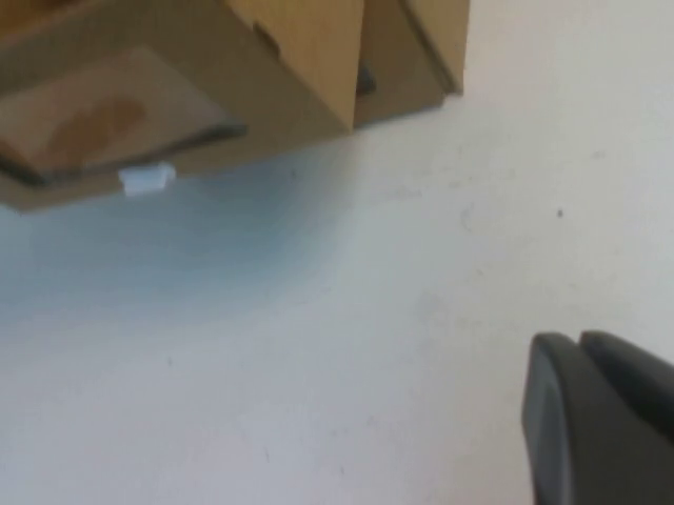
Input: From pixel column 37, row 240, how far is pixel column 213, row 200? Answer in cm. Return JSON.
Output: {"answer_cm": 24.1}
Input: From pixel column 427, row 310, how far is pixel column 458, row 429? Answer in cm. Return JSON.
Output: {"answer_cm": 7.7}
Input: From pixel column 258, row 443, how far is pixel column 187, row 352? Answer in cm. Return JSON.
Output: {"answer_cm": 10.6}
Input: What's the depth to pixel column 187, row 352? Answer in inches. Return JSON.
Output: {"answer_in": 18.4}
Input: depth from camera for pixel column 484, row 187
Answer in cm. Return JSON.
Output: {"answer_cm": 41.3}
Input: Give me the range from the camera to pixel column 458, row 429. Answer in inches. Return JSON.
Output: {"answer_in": 13.2}
